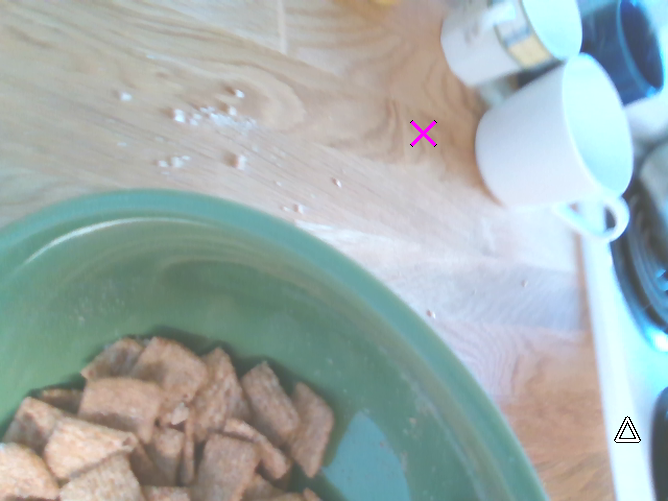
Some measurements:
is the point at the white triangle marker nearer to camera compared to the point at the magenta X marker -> nope
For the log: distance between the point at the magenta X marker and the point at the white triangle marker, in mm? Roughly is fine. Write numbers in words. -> three hundred twenty-six millimetres
